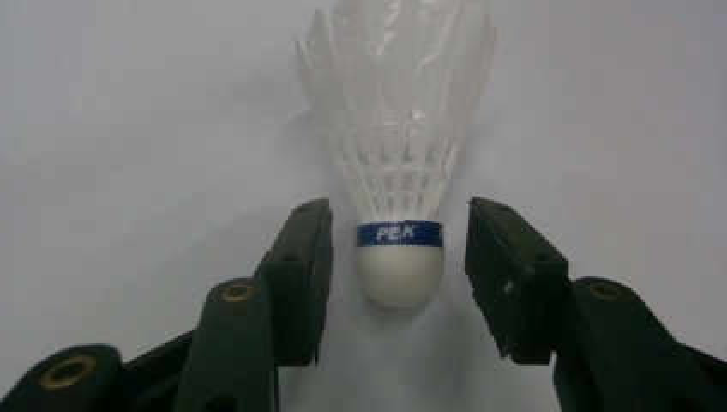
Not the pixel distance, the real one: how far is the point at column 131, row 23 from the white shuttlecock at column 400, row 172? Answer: Best guess: 12.9 centimetres.
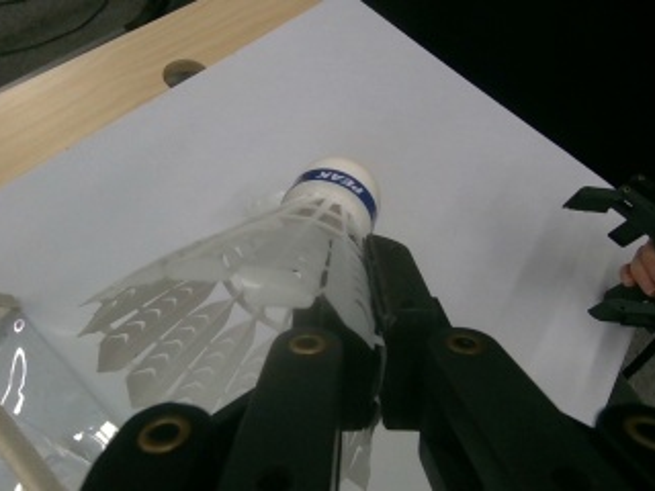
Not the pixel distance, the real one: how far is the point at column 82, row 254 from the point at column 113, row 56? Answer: Best guess: 23.7 centimetres.
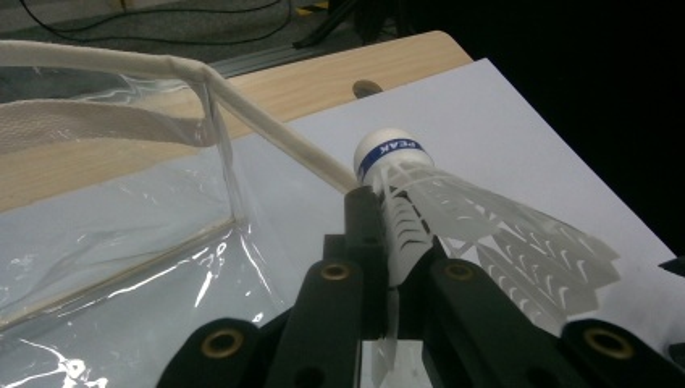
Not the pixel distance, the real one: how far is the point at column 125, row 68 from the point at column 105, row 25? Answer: Best guess: 141.0 centimetres.
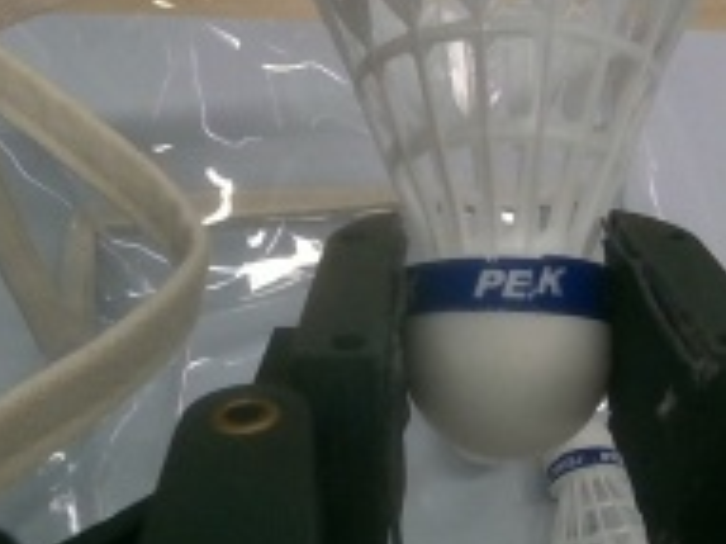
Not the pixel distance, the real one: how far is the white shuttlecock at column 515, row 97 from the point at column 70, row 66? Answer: Best guess: 27.2 centimetres.
